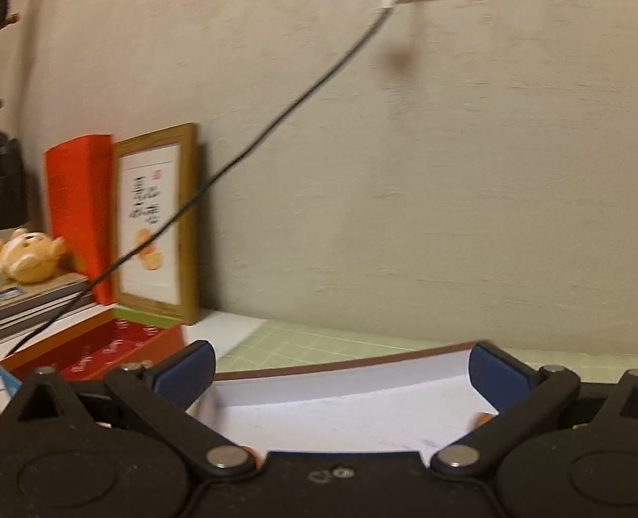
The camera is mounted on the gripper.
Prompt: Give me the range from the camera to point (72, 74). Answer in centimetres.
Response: 84.1

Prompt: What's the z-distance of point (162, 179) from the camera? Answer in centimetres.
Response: 66.2

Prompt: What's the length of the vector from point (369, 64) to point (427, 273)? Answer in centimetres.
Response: 30.7

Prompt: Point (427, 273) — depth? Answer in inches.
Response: 21.2

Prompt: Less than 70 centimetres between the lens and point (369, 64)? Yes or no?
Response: yes

